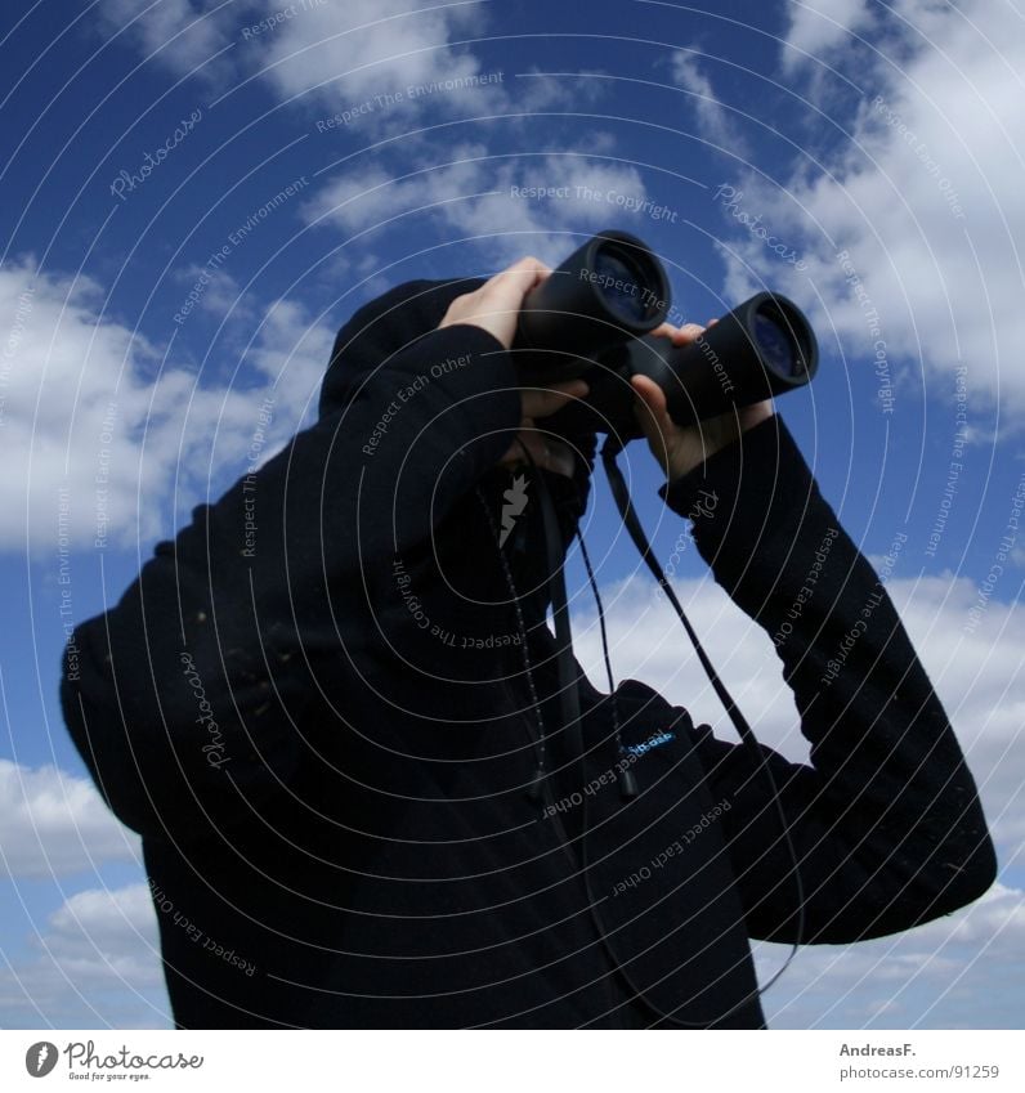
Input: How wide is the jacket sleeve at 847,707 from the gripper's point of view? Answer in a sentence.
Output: The real-world width of the jacket sleeve at 847,707 is close to 158 mm.
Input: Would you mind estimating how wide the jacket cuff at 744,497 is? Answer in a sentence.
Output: For the jacket cuff at 744,497, the width is 93 mm.
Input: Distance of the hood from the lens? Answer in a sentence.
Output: In this image, the depth of the hood is roughly 973 mm.
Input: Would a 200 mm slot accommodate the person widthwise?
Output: No
